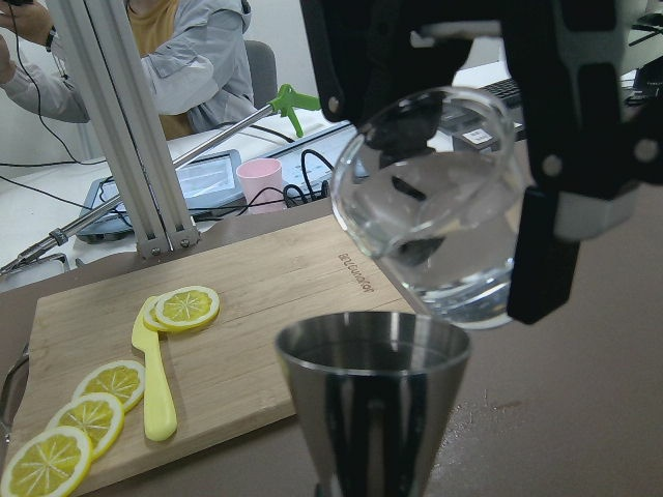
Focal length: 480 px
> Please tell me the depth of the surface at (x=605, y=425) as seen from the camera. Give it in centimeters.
32.9
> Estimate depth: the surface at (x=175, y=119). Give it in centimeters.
119.9
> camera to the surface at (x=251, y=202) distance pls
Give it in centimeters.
79.8
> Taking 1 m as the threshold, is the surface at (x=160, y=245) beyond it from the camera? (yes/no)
no
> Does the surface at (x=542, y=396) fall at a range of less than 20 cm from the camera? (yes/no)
no
